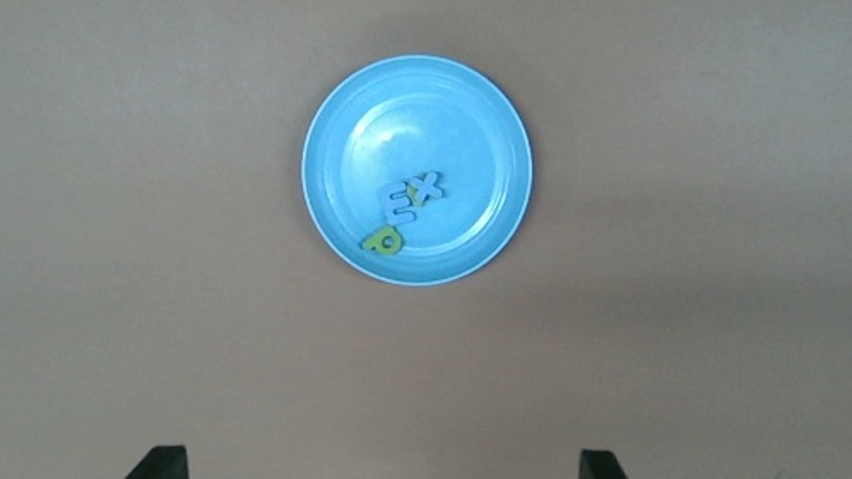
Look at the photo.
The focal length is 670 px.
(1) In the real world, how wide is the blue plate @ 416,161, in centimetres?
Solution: approximately 19.9 cm
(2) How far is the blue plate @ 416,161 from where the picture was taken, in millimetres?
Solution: approximately 594 mm
